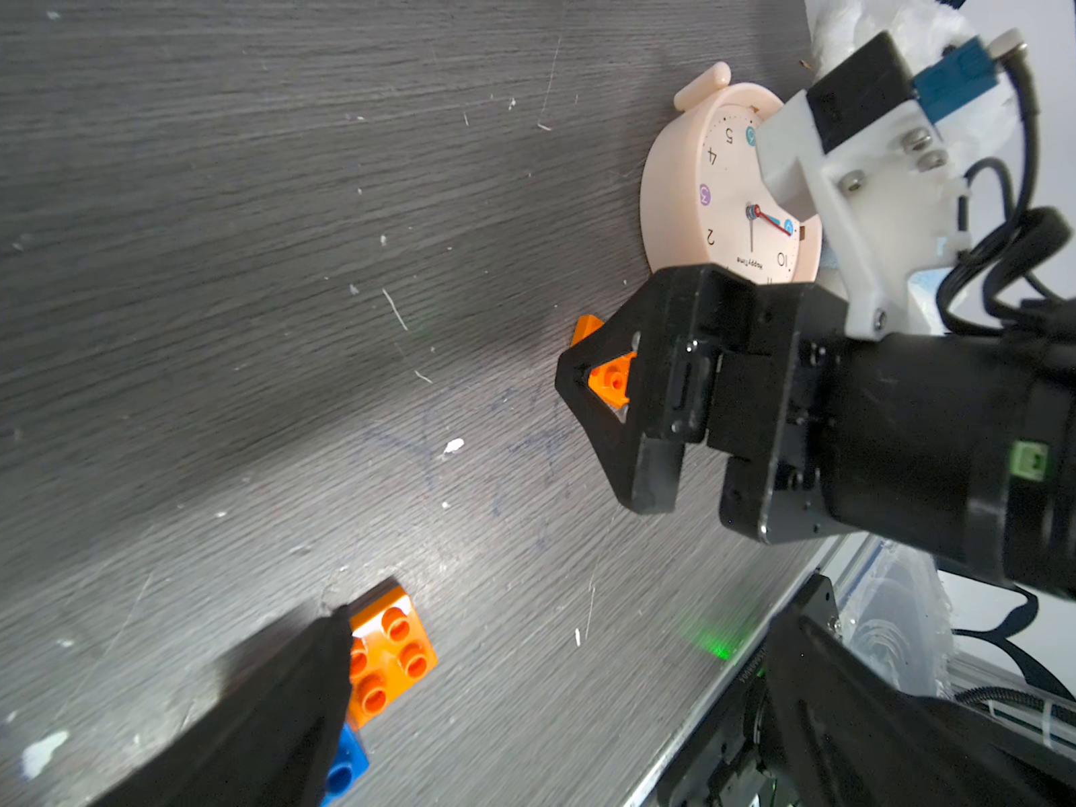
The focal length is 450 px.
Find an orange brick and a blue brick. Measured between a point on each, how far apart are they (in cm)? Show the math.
Orange brick: at (395, 657), depth ≈ 16.5 cm
Blue brick: at (350, 766), depth ≈ 13.6 cm
Offset across the image ≈ 1.6 cm
Depth offset = 16.5 - 13.6 = 2.9 cm
Straight-line distance = √(offset across the image² + depth offset²) = √(1.6² + 2.9²) = 3.3 cm
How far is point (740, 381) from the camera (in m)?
0.12
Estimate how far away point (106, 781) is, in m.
0.13
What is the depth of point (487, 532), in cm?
19.8
